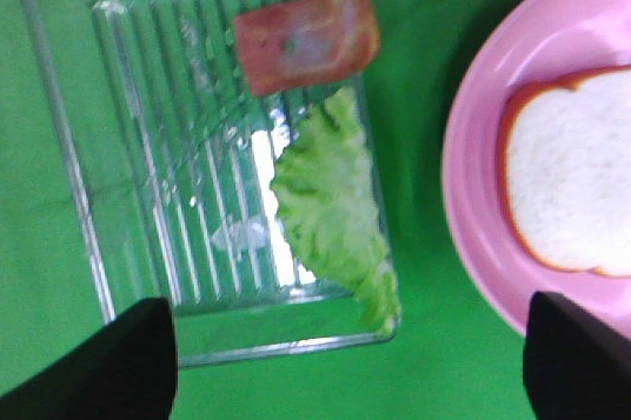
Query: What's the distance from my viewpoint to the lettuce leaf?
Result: Around 29.8 centimeters
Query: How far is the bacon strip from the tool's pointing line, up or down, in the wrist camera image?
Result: Up 3.8 centimeters
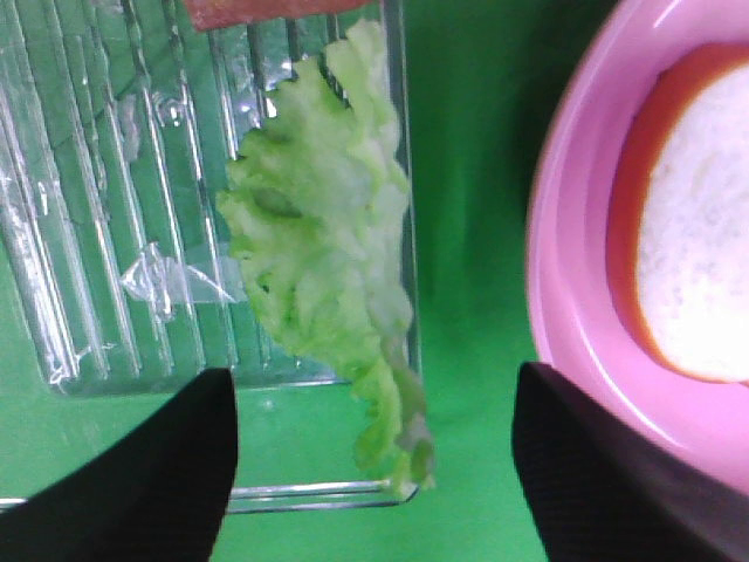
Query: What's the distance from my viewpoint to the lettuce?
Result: Around 17.4 centimeters
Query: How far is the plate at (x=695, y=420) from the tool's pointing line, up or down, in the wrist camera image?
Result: Down 4.4 centimeters
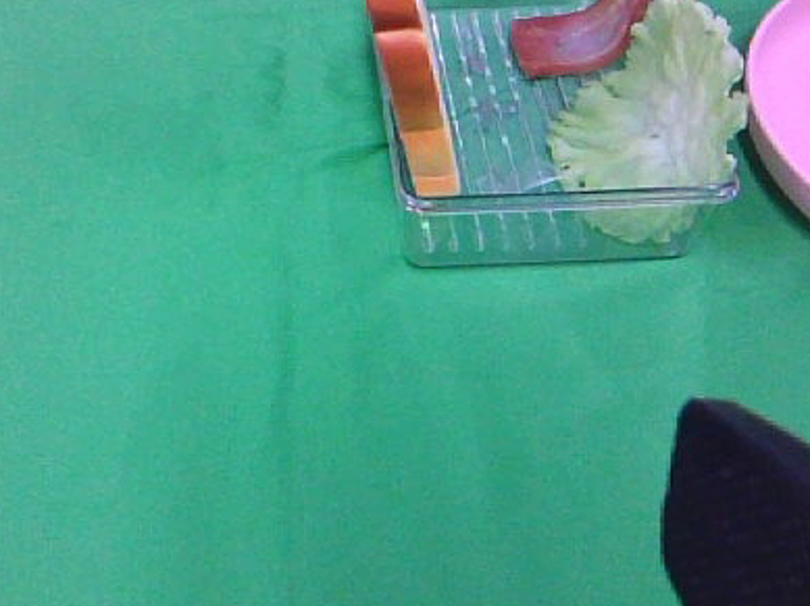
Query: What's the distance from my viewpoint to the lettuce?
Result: Around 46.9 centimeters
